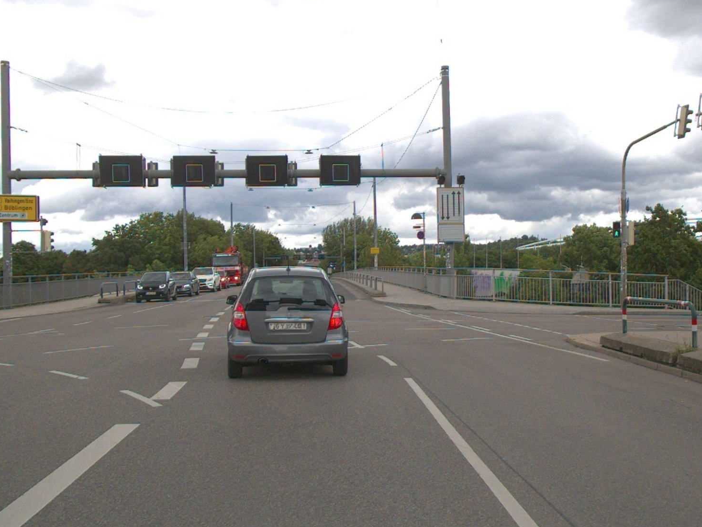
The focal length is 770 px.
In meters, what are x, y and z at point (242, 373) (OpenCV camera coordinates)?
(-1.50, 1.46, 10.89)

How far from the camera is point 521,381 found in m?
10.6

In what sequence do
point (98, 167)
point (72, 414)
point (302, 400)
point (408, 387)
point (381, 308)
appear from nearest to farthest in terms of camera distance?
point (72, 414) → point (302, 400) → point (408, 387) → point (381, 308) → point (98, 167)

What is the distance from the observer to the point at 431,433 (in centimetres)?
729

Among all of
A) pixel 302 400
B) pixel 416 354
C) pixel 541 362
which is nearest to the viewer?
pixel 302 400

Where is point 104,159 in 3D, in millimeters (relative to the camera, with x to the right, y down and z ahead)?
(-10662, -4283, 34282)

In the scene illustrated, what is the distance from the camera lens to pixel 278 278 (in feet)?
35.1

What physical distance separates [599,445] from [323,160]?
94.9ft

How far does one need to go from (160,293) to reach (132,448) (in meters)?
35.1

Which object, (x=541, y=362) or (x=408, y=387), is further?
(x=541, y=362)

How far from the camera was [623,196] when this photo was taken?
93.7 ft

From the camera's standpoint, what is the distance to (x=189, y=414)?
8.53m

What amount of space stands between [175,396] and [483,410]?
3.84 meters

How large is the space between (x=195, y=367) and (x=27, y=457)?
233 inches

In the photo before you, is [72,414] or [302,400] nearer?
[72,414]

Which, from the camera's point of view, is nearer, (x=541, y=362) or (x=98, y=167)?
(x=541, y=362)

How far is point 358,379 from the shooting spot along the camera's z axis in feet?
35.9

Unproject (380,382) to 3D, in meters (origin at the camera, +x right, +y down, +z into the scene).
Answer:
(0.41, 1.56, 10.64)

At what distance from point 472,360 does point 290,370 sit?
3.22 metres

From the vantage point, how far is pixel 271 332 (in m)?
10.5

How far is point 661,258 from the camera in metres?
34.2

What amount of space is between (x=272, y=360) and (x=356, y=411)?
87.9 inches

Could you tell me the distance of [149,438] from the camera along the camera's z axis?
24.5ft
